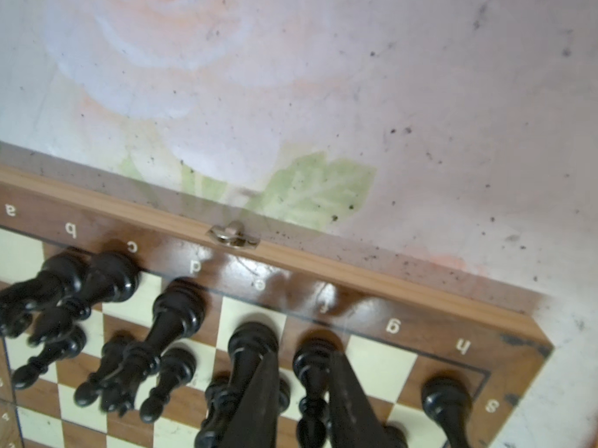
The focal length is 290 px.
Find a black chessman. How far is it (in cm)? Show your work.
Position in the image: (28, 296)
Endpoints: (2, 289), (26, 329)
Size in the image = √((26 - 2)² + (329 - 289)²) = 47 px
Actual size ≈ 1.7 cm
Depth = focal length × actual size / size in the image = 290 × 1.7 / 47 = 10.5 cm
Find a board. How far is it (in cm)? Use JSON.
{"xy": [17, 216], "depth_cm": 11.5}
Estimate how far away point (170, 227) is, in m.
0.113
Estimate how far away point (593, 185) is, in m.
0.097
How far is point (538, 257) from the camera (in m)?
0.107
